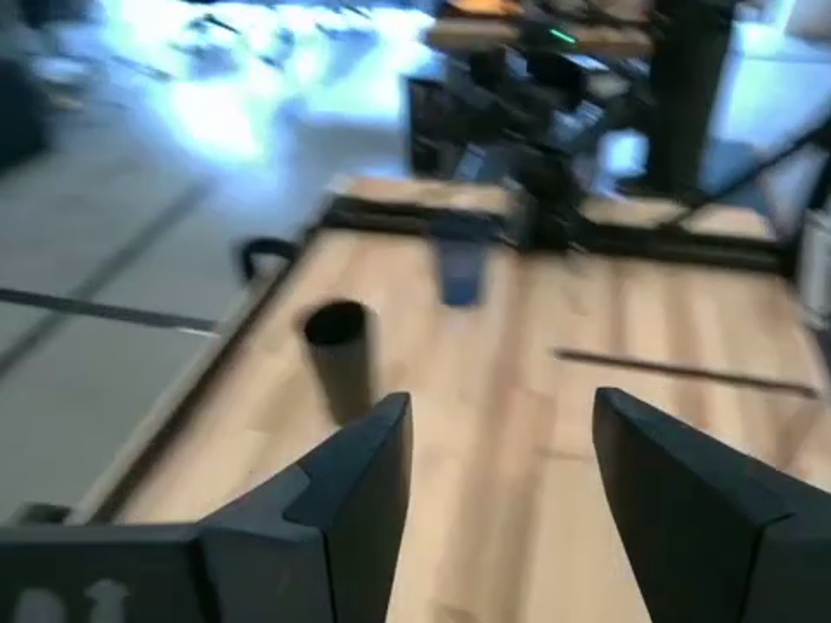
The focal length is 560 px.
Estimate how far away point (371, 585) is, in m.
0.076
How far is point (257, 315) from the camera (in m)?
0.773
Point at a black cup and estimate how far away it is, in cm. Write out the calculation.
Pixel: (336, 322)
Edges: (313, 363), (369, 361)
Size in pixels = √((369 - 313)² + (363 - 361)²) = 56 px
Actual size ≈ 5.5 cm
Distance from the camera = focal length × actual size / size in pixels = 560 × 5.5 / 56 = 55.0 cm
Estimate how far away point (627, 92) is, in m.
0.868
